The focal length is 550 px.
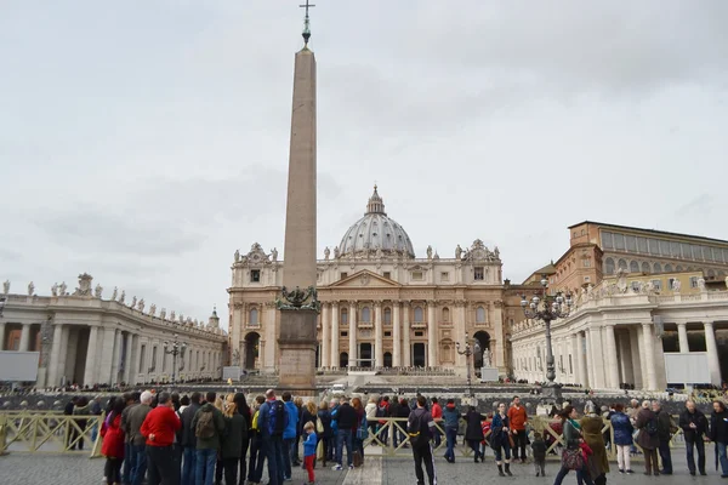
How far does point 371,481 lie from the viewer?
9555 mm

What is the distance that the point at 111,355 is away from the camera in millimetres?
40312

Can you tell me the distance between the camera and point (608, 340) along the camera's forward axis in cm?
3675

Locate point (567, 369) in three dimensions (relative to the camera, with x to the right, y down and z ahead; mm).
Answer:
(17470, 10899, 47125)

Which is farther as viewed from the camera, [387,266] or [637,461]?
[387,266]

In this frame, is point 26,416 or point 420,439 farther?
point 26,416

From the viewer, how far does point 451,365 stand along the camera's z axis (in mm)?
73562

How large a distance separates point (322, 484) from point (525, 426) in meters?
5.76

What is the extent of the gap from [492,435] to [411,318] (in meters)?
66.3

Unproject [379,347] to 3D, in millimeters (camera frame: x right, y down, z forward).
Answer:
(2084, 14418, 75312)

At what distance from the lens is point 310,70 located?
1736 cm

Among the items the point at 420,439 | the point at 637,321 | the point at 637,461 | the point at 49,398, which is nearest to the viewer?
the point at 420,439

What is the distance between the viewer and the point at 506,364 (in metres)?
77.1

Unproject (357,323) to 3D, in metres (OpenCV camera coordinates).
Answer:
(-0.93, 11.29, 76.69)

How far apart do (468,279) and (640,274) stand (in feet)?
87.9

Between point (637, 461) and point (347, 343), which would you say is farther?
point (347, 343)

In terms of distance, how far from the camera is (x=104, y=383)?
3862cm

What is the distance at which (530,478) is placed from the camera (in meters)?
10.3

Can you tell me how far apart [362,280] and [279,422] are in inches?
2669

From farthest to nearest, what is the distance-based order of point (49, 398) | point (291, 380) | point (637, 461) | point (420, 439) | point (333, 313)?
point (333, 313) > point (49, 398) > point (291, 380) > point (637, 461) > point (420, 439)

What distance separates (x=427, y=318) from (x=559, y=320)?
29.8m

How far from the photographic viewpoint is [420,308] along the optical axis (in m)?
77.8

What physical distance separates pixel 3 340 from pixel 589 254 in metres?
54.6
